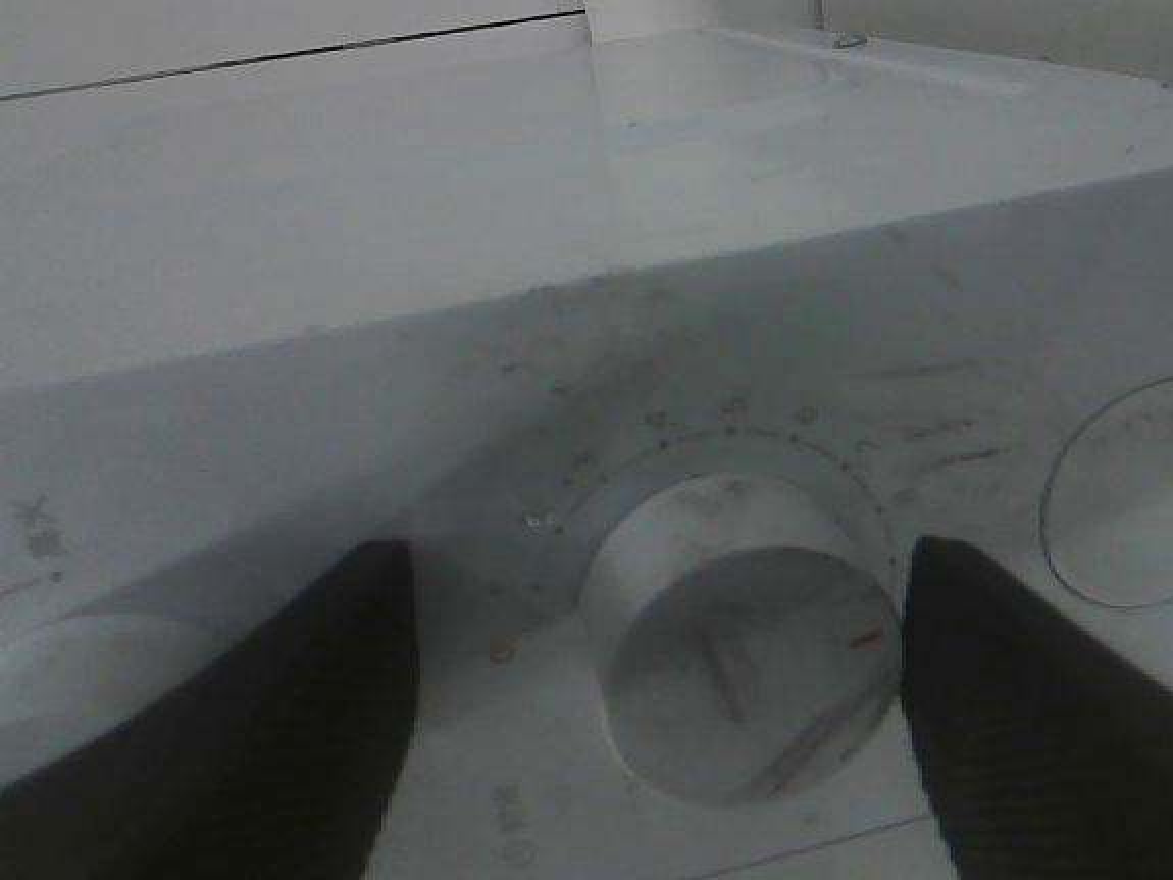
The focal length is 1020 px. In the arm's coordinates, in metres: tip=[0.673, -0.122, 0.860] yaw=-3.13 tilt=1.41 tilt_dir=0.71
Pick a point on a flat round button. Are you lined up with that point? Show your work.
Flat round button: pixel (1153, 495)
Where the gripper would land, going straight down: (653, 615)
Gap right in the image ~ -0.005 m (as if seen from straight overhead; perspective puts the point's pixel right of the landing spot)
Gap up in the image ~ -0.010 m (as if seen from straight overhead; perspective puts the point's pixel above the landing spot)
Image right, in the arm's axes = (cos(yaw), sin(yaw)) = (cos(-3.13), sin(-3.13)) = (-1.000, -0.012)
Image up, in the arm's axes = (-sin(yaw), cos(yaw)) = (0.012, -1.000)
Move = gap right * image right + gap up * image up = -0.005 * (-1.000, -0.012) + (-0.010) * (0.012, -1.000) = (0.005, 0.010) m
Goal = tip + move = (0.673, -0.122) + (0.005, 0.010) = (0.678, -0.112) m
Length of the move = sqrt(0.005**2 + 0.010**2) = 0.011 m
Lined up (within 0.02 m)? 0.011 < 0.02, so yes
